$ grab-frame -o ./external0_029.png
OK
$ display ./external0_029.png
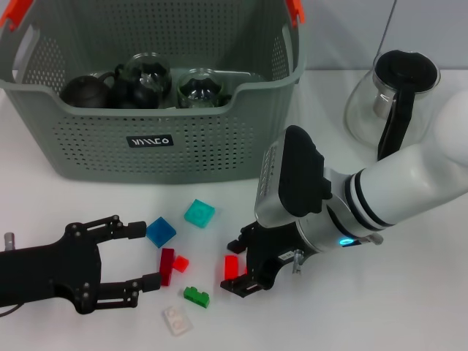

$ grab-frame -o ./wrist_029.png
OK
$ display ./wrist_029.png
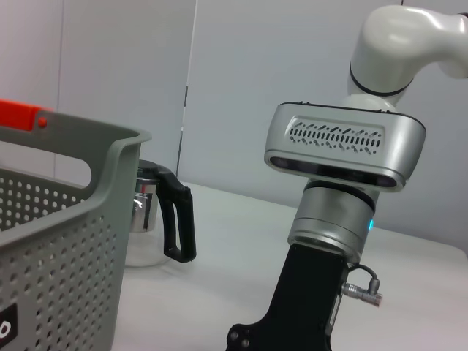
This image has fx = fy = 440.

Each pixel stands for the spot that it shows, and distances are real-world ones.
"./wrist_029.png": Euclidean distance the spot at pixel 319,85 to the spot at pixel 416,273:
38.7 cm
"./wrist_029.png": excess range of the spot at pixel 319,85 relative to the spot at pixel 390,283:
23.2 cm
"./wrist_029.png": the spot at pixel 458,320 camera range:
55.3 cm
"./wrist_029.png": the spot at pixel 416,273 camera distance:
67.5 cm
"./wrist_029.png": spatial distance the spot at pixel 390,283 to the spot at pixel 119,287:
41.4 cm
